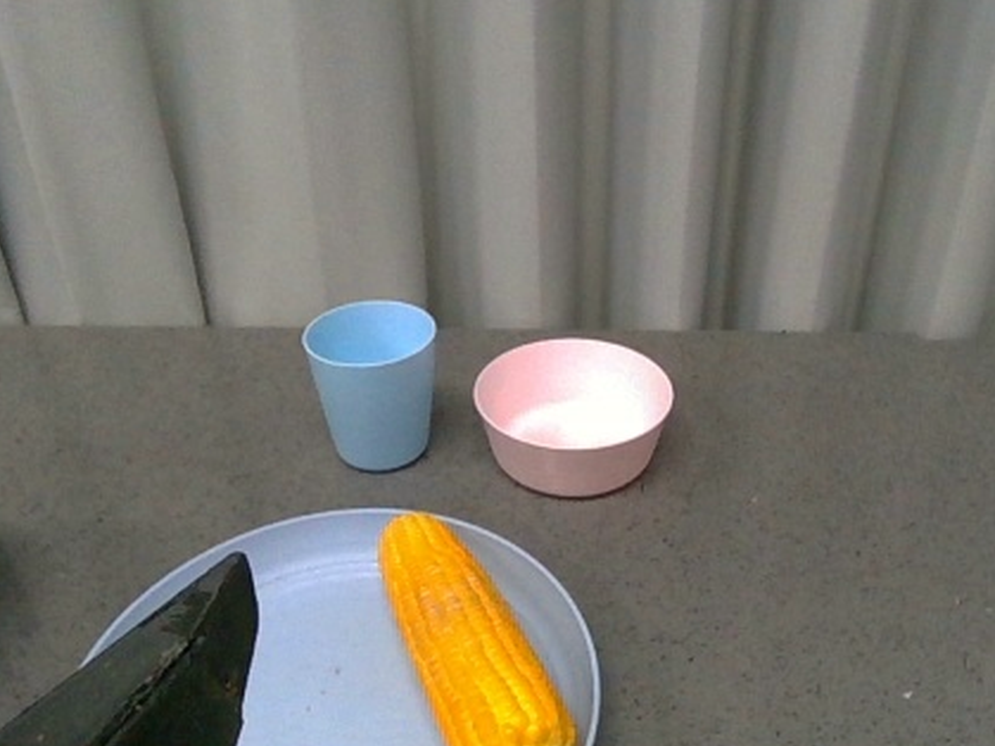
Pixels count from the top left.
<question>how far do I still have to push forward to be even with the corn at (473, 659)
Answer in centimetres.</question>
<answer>approx. 19.7 centimetres</answer>
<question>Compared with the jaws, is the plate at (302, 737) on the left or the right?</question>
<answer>left</answer>
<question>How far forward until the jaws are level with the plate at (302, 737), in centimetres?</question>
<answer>approx. 19.5 centimetres</answer>
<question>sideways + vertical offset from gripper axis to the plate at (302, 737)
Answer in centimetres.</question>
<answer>11.5 centimetres to the left; 27.3 centimetres down</answer>
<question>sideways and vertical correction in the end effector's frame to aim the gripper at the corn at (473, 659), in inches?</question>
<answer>1.6 inches to the left; 8.9 inches down</answer>
